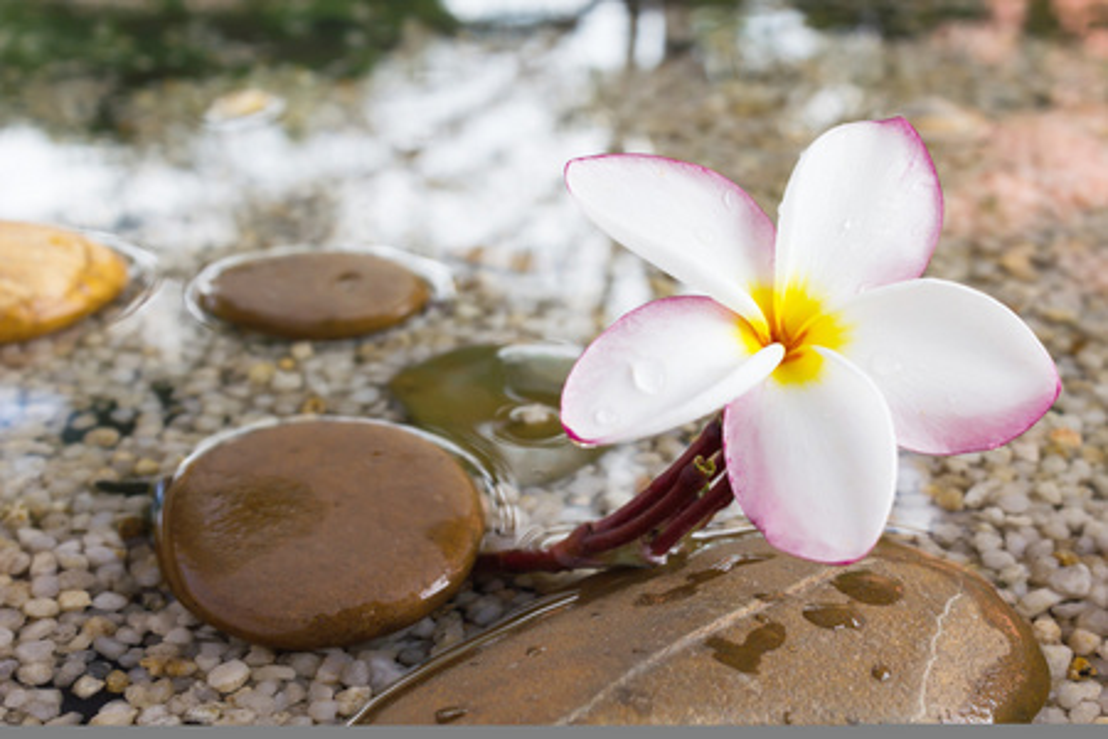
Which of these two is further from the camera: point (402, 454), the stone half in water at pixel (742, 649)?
point (402, 454)
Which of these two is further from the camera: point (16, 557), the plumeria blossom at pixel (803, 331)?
point (16, 557)
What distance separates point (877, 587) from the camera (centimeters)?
approx. 28.1 centimeters
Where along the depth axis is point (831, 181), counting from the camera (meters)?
approx. 0.247 meters
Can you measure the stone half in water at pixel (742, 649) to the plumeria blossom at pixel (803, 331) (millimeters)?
approx. 54 millimeters
